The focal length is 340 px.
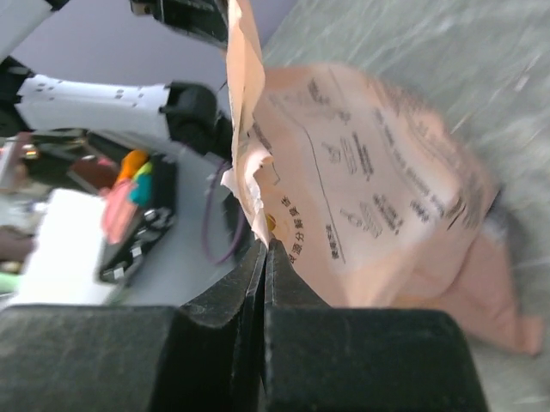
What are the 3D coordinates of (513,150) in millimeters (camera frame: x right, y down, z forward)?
(173, -40, 249)

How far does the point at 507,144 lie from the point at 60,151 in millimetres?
1456

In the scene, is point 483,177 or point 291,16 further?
point 291,16

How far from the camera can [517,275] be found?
0.219 meters

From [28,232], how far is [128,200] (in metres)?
2.286

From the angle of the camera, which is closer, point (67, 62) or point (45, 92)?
point (45, 92)

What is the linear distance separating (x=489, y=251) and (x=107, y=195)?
88.3 cm

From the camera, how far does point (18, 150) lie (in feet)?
2.829

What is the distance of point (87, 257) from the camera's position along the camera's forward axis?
233.2 cm

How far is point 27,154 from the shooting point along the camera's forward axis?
1.221 meters

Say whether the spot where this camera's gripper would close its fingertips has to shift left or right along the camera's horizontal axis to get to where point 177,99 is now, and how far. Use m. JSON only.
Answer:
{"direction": "left", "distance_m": 0.142}

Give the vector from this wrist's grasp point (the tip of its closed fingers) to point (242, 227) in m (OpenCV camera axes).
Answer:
(-0.051, 0.015, 0.348)

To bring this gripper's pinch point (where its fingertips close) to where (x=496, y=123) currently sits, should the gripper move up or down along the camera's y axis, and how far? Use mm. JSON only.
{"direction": "up", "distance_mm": 83}

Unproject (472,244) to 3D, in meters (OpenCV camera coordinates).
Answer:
(0.130, 0.027, 0.228)

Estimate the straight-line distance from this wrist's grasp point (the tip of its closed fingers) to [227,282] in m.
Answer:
0.056

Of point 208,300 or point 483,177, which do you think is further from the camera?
point 483,177

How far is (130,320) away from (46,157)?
152.1 cm

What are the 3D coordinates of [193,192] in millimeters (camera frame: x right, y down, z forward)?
(-182, -24, 701)

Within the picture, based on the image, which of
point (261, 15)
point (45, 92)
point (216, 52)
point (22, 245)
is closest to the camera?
point (45, 92)

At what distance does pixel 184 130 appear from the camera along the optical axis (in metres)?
0.484

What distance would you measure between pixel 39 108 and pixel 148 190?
11.91 inches

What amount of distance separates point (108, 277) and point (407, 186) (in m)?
0.801

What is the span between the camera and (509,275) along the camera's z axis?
220 millimetres

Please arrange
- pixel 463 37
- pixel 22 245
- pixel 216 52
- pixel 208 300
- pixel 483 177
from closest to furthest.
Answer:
pixel 208 300, pixel 483 177, pixel 463 37, pixel 216 52, pixel 22 245

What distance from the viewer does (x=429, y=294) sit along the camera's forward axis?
21.6cm

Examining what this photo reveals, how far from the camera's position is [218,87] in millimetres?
799

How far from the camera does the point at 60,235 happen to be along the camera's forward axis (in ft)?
7.852
